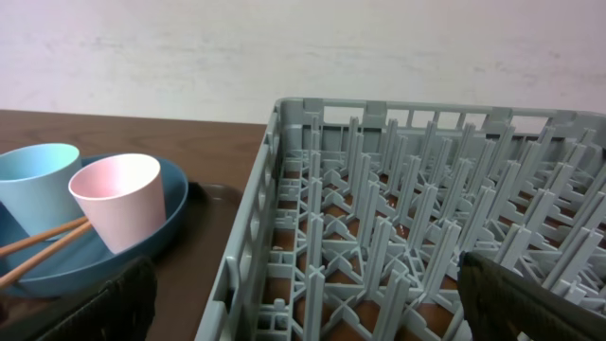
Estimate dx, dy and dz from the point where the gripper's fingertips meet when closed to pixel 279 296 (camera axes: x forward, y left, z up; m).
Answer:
(0.184, 0.018, -0.080)

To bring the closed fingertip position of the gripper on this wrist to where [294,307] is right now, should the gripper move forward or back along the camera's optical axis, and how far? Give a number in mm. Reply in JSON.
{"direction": "forward", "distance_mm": 169}

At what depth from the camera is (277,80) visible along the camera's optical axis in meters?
0.56

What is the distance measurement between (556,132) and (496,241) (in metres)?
0.23

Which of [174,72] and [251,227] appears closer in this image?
[251,227]

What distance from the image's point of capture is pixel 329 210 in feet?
1.27

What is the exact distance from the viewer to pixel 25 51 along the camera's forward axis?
0.58m

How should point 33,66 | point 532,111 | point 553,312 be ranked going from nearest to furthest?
point 553,312 < point 532,111 < point 33,66

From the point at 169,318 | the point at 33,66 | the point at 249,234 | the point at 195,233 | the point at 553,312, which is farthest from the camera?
the point at 33,66

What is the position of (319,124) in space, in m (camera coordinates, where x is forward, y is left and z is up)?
(0.449, -0.028, 0.065)

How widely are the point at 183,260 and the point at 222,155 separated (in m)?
0.22

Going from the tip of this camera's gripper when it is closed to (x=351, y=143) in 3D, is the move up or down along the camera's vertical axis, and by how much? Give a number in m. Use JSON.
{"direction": "up", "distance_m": 0.072}

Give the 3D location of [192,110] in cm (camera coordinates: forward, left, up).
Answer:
(61.0, 21.4, 11.7)

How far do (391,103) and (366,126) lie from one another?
0.05 m

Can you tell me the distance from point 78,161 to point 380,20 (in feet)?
1.54

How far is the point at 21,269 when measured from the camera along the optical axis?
245mm

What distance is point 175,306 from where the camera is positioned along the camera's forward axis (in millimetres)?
269

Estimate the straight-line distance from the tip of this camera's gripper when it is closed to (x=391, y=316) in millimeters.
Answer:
169

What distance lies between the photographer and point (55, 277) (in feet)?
0.76

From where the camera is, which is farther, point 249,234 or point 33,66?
point 33,66

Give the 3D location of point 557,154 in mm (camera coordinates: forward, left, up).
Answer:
(457, -386, 22)

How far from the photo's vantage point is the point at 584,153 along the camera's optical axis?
448 mm

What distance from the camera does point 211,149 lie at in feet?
1.71

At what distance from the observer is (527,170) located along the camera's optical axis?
416mm

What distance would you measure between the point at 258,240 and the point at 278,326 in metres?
0.07

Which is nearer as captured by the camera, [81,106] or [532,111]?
[532,111]

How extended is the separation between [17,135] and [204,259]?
48.5cm
